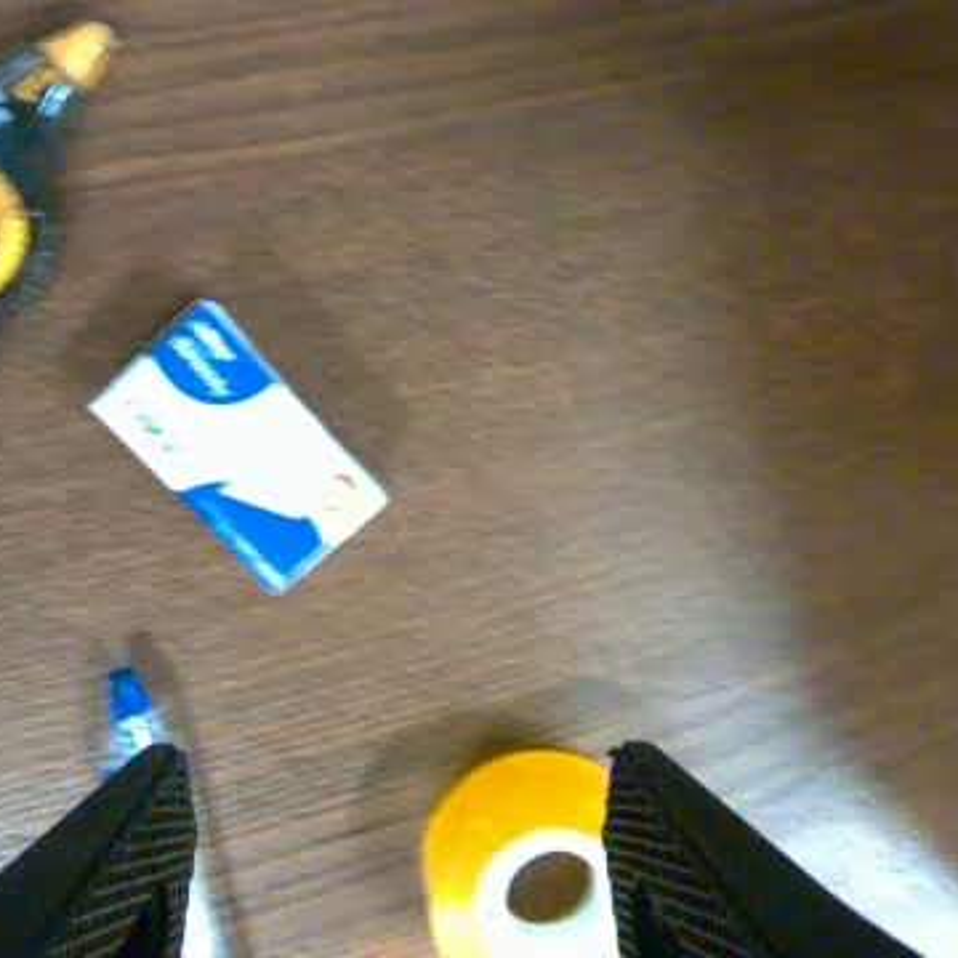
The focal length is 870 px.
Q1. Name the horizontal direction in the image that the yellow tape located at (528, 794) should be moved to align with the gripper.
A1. left

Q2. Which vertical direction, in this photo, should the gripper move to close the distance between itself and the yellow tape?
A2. down

